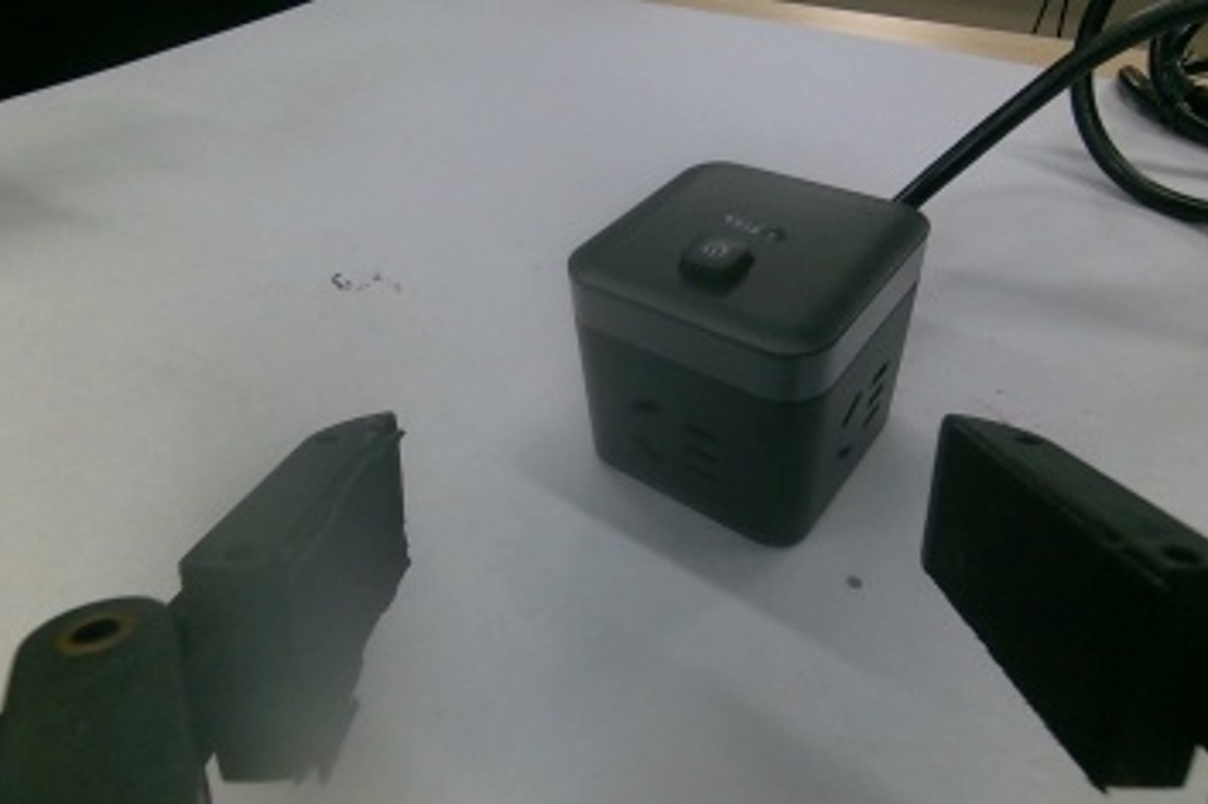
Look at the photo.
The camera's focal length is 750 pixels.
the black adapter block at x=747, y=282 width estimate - 2.9 inches.
